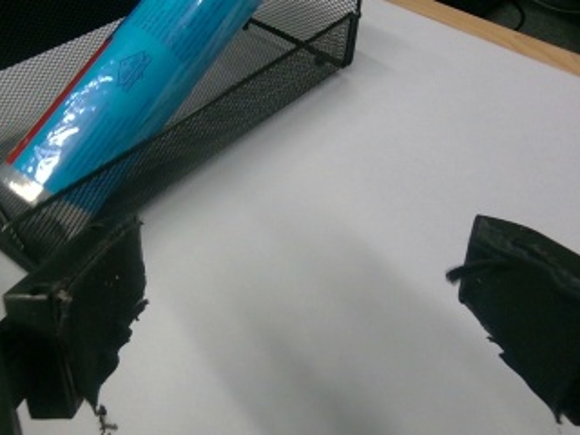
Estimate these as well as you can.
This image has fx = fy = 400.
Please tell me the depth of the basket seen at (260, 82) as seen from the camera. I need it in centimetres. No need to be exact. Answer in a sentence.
Measured from the camera, the basket seen at (260, 82) is 28 centimetres away.
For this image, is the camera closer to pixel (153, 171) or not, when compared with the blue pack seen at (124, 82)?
No
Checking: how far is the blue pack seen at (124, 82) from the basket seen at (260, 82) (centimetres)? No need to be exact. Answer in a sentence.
The distance of the blue pack seen at (124, 82) from the basket seen at (260, 82) is about 10 centimetres.
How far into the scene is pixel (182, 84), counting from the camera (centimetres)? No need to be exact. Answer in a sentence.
Relative to the camera, pixel (182, 84) sits at a depth of 24 centimetres.
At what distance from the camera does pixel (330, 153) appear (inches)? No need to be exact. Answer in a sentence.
The z-distance from the camera to pixel (330, 153) is 12 inches.
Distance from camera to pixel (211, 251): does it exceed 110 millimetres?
Yes
